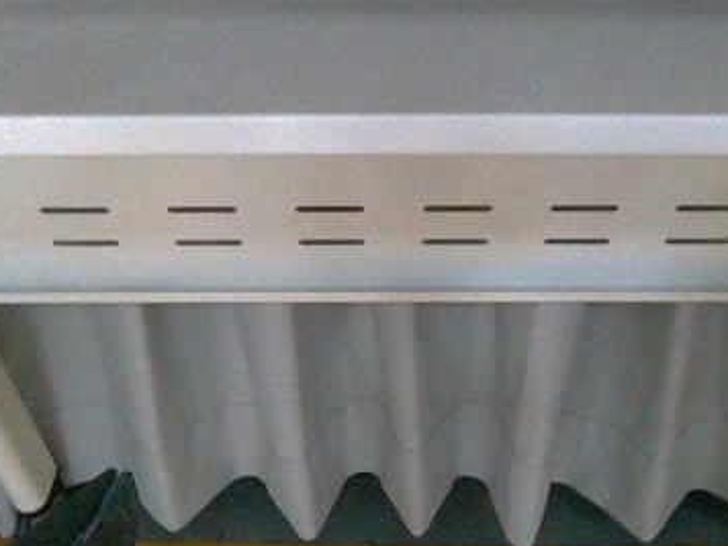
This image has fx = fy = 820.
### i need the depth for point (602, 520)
The camera is 79.5 centimetres from point (602, 520).

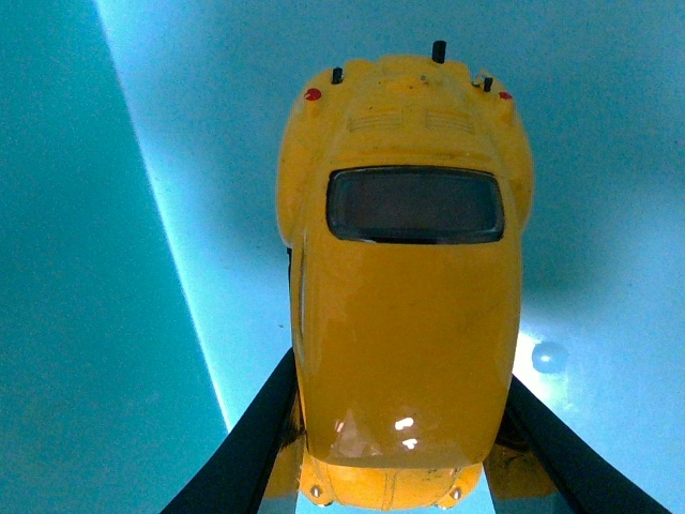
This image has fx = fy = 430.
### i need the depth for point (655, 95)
The camera is 10.9 centimetres from point (655, 95).

